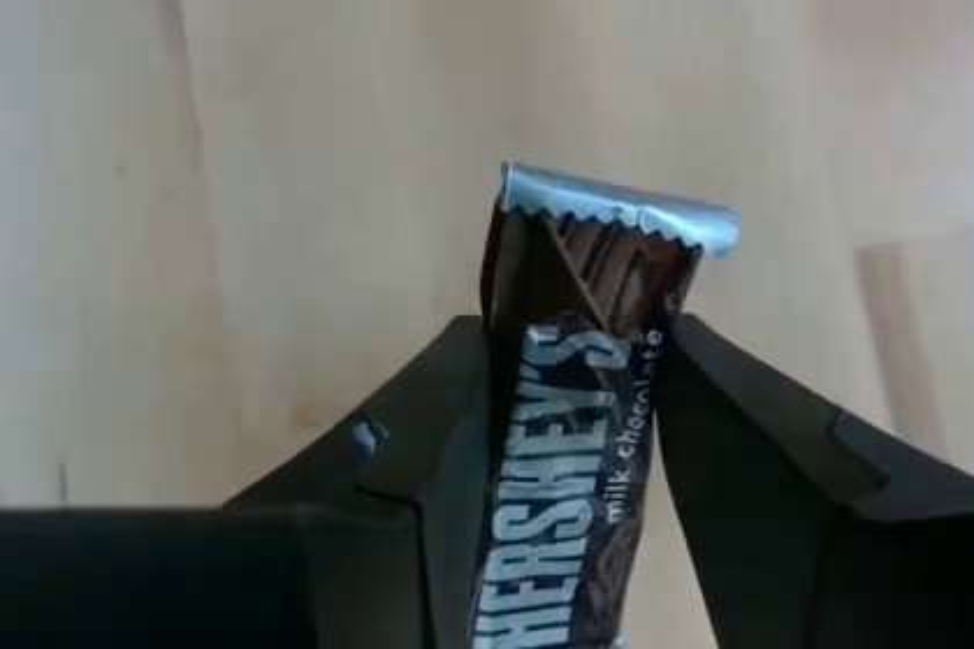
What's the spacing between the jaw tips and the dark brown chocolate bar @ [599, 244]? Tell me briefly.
Close to 0.023 m.
